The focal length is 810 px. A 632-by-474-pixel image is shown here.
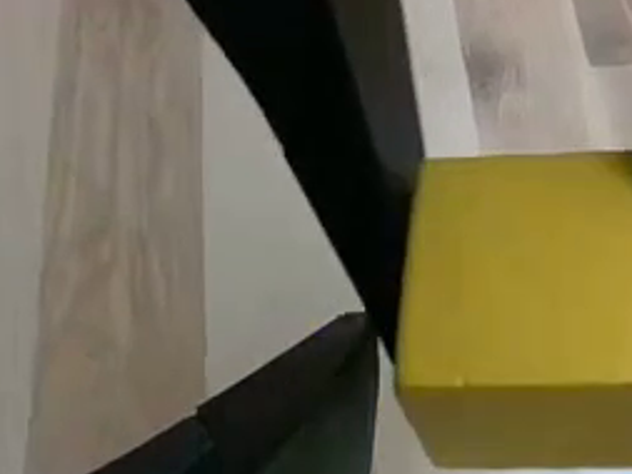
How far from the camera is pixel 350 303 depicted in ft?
0.787

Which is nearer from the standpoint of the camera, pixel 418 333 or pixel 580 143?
pixel 418 333

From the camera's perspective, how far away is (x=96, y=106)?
27.5 centimetres

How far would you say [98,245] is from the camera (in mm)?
254

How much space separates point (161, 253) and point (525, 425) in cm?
17.8

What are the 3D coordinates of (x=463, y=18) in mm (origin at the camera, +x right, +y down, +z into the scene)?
(52, -78, 280)

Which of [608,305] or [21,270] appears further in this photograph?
[21,270]

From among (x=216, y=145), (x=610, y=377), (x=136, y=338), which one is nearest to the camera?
(x=610, y=377)

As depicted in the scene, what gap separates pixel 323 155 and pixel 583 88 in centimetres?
19.8

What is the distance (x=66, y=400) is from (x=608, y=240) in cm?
18.4

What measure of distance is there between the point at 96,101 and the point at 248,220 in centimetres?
6.7

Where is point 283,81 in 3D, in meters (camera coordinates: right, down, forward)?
(-0.003, -0.017, 0.090)

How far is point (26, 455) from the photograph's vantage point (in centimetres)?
23.0

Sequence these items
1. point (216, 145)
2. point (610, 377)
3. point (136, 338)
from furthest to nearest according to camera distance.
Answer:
point (216, 145)
point (136, 338)
point (610, 377)

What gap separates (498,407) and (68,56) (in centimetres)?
23.5

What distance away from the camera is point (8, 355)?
0.242 metres

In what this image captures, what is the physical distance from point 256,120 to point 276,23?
0.183 metres

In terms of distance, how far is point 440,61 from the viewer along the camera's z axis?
0.896 ft

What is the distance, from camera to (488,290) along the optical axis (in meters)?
0.087

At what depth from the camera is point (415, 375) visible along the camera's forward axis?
0.084m

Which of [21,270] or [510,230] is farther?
[21,270]

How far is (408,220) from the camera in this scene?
3.85 inches

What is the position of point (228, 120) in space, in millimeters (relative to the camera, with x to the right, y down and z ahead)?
(-26, -37, 269)
